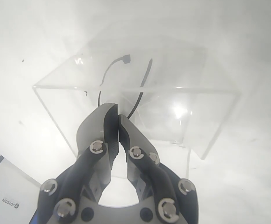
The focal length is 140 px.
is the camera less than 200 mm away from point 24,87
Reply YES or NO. YES
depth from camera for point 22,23 88 mm
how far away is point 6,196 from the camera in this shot 2174 mm
